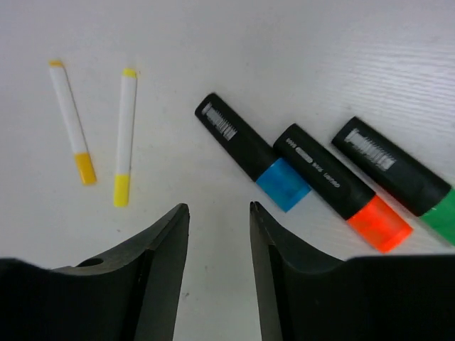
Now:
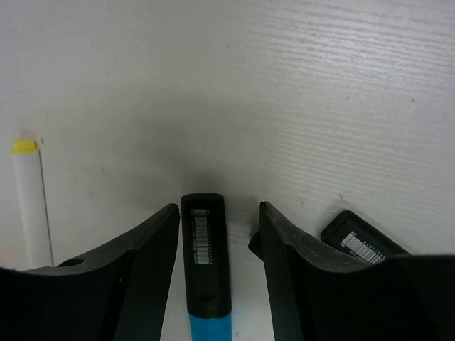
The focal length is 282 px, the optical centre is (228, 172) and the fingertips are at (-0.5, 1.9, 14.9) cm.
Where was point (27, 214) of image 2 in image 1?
[122, 123]
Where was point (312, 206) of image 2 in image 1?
[326, 116]
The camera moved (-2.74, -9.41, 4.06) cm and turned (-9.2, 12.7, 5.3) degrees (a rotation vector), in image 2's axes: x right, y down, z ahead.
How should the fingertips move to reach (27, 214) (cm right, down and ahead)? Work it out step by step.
Same point in image 1: (122, 123)
Lens distortion: small
Without the rotation = (122, 123) rotated by (9.2, -12.7, -5.3) degrees = (29, 80)
Shift in y = 80 - 214 = -134 px
Pixels from centre = 80 - 172 = -92 px
Depth = (focal length * move down - pixels from centre * move ahead) / shift = (282 * (-9.41) - (-92) * 4.06) / (-134) = (-2653.62 - (-373.52)) / (-134) = -2280.1 / (-134) = 17.0 cm
Right of the camera ~ -12.3 cm
Down from the camera ~ 2.5 cm
From the fingertips = (right, down, depth) - fingertips = (-12.3, 2.5, 17.0) - (-0.5, 1.9, 14.9) = (-11.8, 0.6, 2.1) cm
Would the fingertips close on that exact spot? no
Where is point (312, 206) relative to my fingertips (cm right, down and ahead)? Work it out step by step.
Same point in image 1: (326, 116)
Lens distortion: small
Without the rotation = (326, 116) rotated by (9.2, -12.7, -5.3) degrees = (255, 65)
Shift in y = 65 - 206 = -141 px
Pixels from centre = 65 - 172 = -107 px
Depth = (focal length * move down - pixels from centre * move ahead) / shift = (282 * (-9.41) - (-107) * 4.06) / (-141) = (-2653.62 - (-434.42)) / (-141) = -2219.2 / (-141) = 15.7 cm
Right of the camera = (x - centre x) * depth / focal length = (312 - 228) * 15.7 / 282 = 4.7 cm
Down from the camera = (y - centre y) * depth / focal length = (206 - 172) * 15.7 / 282 = 1.9 cm
From the fingertips = (right, down, depth) - fingertips = (4.7, 1.9, 15.7) - (-0.5, 1.9, 14.9) = (5.2, 0.0, 0.8) cm
Would the fingertips close on that exact spot? no
